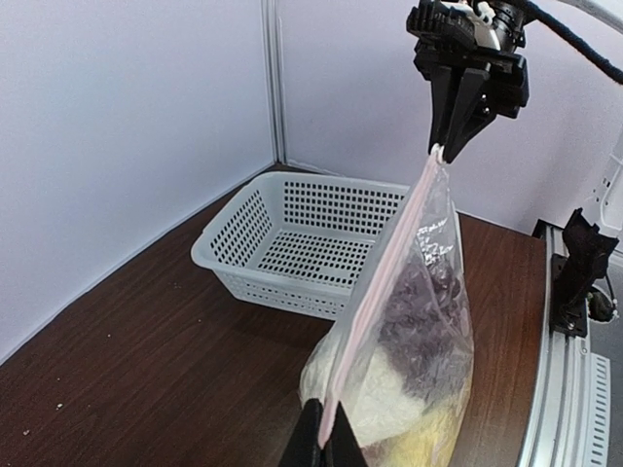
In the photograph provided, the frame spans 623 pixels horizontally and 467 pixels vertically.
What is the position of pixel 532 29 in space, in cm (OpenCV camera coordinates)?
(40.1, -40.3, 43.6)

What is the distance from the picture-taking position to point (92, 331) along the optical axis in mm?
429

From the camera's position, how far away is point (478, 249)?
0.57 meters

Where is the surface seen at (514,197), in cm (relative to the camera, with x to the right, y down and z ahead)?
(43.2, -10.1, 63.7)

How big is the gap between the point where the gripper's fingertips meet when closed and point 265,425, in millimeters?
291

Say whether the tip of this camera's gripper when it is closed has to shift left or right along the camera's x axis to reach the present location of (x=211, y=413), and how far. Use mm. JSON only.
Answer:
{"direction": "left", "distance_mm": 130}

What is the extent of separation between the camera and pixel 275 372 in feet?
1.27

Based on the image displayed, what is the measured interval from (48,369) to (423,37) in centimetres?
62.6

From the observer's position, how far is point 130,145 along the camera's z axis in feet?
1.73

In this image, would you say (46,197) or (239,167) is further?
(239,167)

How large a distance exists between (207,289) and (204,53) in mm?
494

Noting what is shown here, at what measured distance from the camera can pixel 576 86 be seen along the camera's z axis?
44.5 centimetres

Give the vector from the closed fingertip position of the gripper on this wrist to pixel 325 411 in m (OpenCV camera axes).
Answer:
(0.000, -0.009, -0.015)

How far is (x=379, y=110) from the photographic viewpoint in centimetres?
70.7

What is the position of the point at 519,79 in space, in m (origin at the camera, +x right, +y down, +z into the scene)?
(0.161, -0.133, 0.209)

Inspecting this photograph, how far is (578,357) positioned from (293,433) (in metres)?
0.50

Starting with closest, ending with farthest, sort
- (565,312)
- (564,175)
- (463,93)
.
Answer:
(463,93)
(565,312)
(564,175)

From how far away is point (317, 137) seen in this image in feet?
2.75

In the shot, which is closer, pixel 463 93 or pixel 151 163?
pixel 463 93

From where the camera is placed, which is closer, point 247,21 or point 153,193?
point 153,193

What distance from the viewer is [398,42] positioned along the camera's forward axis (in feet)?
1.94

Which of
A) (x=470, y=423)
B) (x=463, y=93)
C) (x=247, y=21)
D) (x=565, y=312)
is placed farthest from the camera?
(x=247, y=21)

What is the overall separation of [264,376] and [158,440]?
0.519 feet

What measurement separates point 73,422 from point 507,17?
2.187 feet

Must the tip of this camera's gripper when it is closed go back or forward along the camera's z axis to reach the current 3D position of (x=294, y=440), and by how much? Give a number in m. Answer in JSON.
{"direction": "back", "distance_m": 0.025}

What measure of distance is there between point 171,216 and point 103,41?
393 mm

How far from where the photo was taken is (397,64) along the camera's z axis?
2.046 ft
